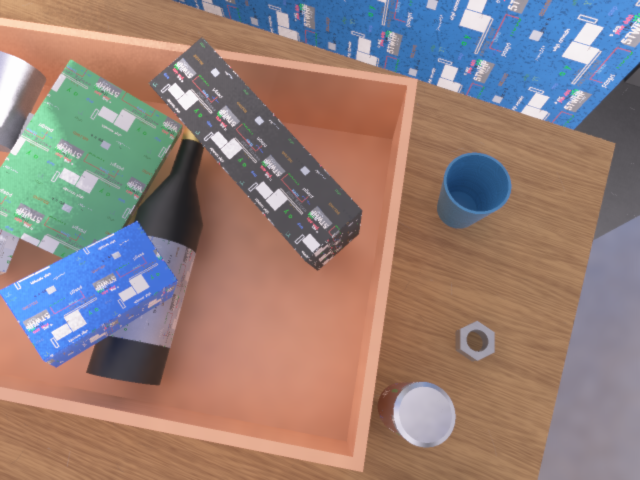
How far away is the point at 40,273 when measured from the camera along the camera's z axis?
15.60 inches

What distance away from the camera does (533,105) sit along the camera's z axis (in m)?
0.83

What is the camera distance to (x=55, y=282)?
39.8 centimetres

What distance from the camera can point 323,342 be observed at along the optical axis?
21.39 inches

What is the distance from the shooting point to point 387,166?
0.61m

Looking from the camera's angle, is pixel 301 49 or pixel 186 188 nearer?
pixel 186 188

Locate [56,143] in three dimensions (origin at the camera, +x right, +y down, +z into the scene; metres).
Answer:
(-0.285, -0.104, 0.501)

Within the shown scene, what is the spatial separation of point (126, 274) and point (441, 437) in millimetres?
310

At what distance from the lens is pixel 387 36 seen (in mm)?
811

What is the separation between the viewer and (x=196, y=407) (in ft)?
1.72

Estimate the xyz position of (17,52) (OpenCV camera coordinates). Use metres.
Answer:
(-0.383, -0.237, 0.587)

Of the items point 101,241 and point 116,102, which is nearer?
point 101,241

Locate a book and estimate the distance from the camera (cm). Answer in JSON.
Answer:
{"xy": [82, 163], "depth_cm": 50.9}

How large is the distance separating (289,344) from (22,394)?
0.26 m

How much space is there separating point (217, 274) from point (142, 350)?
0.13 meters

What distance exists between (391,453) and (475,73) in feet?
2.09

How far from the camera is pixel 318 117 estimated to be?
0.60 m

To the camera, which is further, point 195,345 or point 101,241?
point 195,345

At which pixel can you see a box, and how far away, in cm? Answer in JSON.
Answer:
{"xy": [90, 294], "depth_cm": 40.5}
